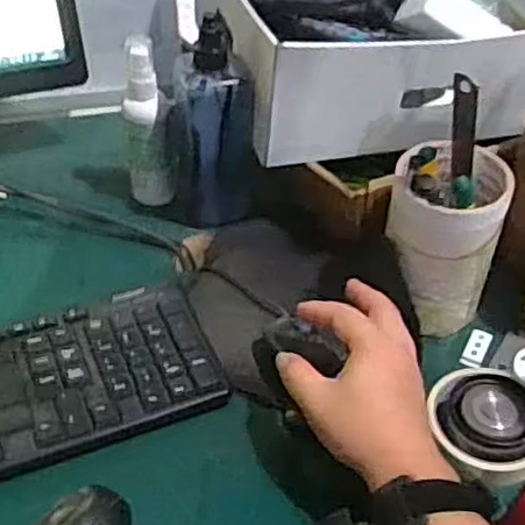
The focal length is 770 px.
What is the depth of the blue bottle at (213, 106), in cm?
63.6
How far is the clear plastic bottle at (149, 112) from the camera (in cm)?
65.2
